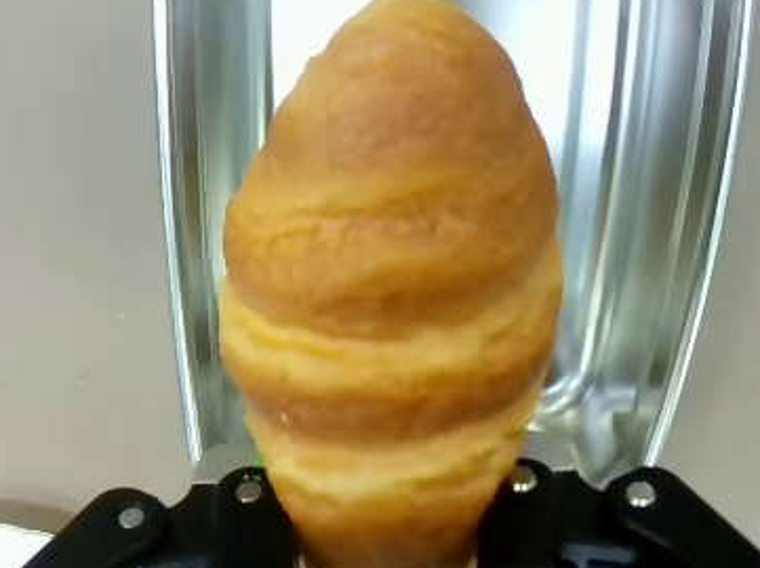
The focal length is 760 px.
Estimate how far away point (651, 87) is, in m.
0.19
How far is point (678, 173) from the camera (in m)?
0.18
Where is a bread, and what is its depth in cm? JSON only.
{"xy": [392, 291], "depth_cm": 9.0}
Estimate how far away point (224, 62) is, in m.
0.19
